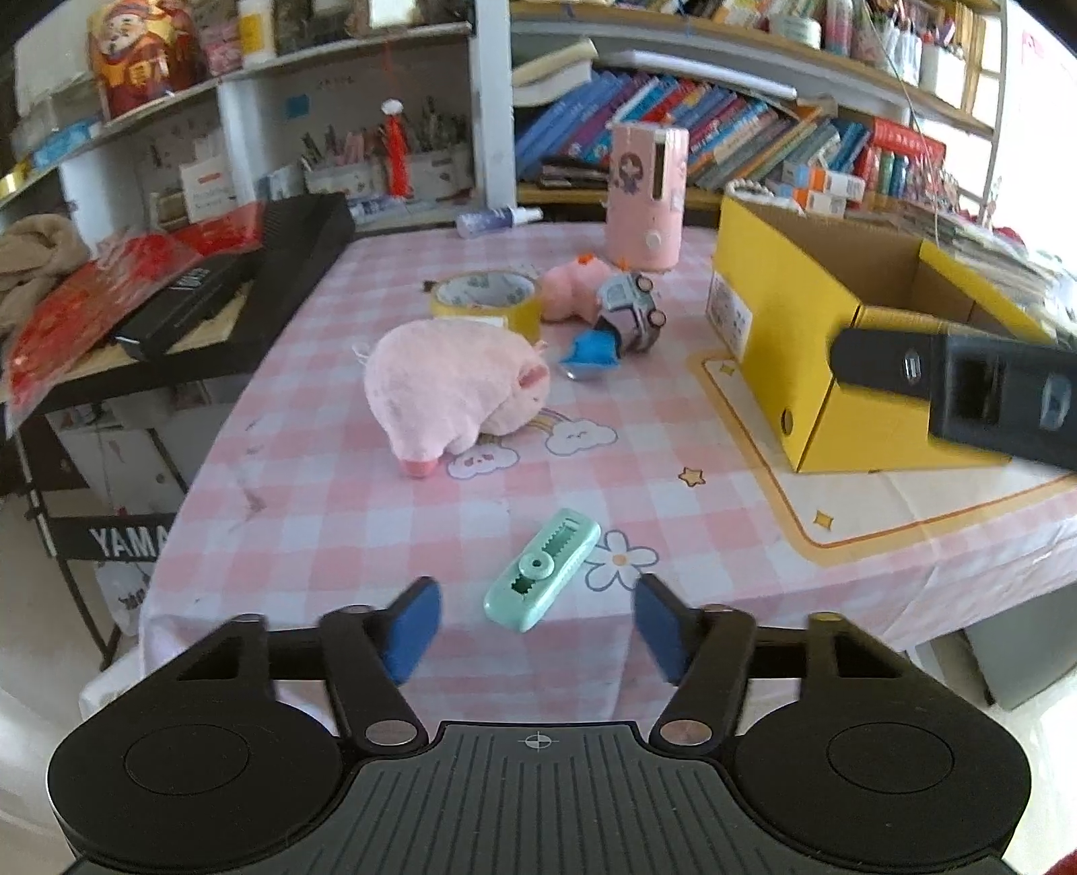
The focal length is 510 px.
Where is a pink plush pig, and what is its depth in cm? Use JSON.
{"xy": [457, 394], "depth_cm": 26.9}
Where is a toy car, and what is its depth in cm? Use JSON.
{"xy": [629, 312], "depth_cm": 36.4}
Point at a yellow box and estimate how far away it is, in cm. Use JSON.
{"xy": [795, 336], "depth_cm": 28.1}
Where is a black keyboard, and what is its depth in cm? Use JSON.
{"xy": [180, 305], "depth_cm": 40.2}
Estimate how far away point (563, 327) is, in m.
0.419
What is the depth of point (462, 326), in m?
0.277
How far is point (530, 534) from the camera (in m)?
0.260
